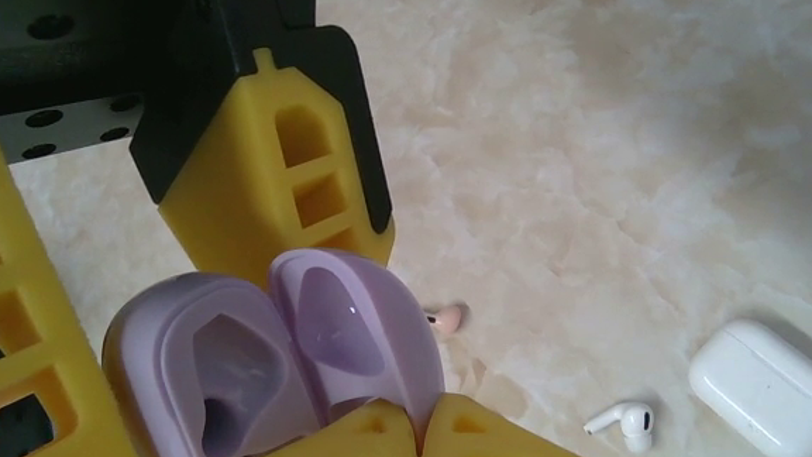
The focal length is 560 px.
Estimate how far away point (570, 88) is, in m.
0.355
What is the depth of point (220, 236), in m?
0.111
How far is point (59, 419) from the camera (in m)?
0.071
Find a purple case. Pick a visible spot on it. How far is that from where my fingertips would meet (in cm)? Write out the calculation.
Where the fingertips would meet: at (422, 428), depth ~ 9.3 cm
Purple case: at (236, 371), depth ~ 8.3 cm
Ahead = object depth - fingertip depth = 8.3 - 9.3 = -1.0 cm
Right of the fingertips ~ -2.8 cm
Down from the fingertips ~ -1.2 cm
Distance = sqrt(ahead**2 + right**2 + down**2) = sqrt((-1.0)**2 + (-2.8)**2 + (-1.2)**2) = 3.2 cm
